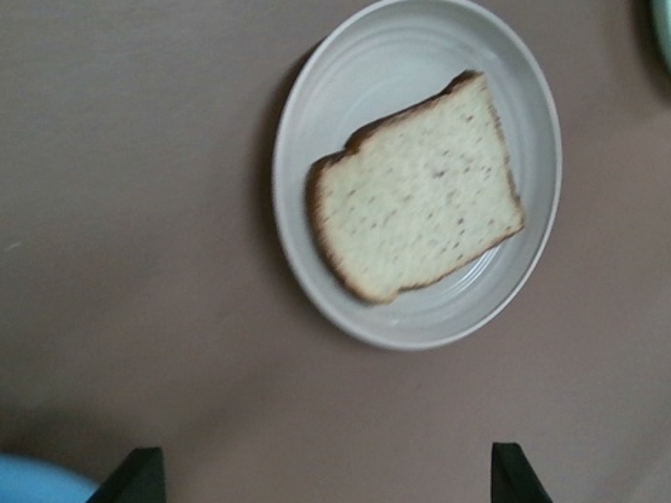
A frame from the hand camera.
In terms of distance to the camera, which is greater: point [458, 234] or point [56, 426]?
Point [458, 234]

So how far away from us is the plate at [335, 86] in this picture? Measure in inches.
11.6in

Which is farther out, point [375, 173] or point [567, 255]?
Point [567, 255]

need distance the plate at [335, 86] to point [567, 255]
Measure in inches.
9.0in

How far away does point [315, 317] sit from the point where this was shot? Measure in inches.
12.5in

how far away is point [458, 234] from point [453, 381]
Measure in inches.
4.2in

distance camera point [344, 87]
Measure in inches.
11.7in

